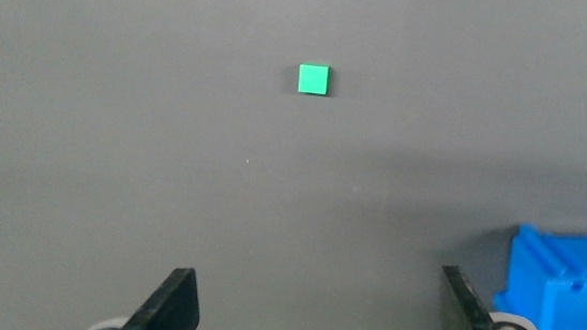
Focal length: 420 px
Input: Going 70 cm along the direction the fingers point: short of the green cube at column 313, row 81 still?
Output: No.
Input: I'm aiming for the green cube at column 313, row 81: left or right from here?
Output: left
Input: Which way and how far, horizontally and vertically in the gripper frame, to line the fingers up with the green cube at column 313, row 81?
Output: 3.3 cm to the left; 10.1 cm up.
